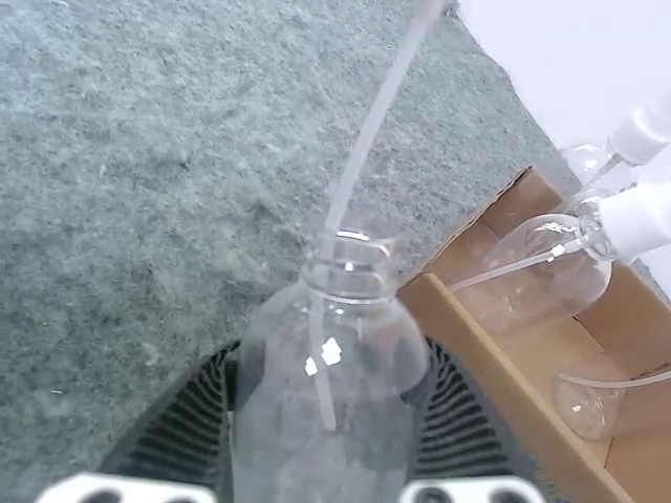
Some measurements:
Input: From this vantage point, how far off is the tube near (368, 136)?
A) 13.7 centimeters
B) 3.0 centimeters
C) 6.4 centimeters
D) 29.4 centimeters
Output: D
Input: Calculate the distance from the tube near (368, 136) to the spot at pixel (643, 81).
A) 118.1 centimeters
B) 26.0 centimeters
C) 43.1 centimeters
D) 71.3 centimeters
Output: B
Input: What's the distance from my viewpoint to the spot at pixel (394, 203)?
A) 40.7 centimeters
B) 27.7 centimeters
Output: B
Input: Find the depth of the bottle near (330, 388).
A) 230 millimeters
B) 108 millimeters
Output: B
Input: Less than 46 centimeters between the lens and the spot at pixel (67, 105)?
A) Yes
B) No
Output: A
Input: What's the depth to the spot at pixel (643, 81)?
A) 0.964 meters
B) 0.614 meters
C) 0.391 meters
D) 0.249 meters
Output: C
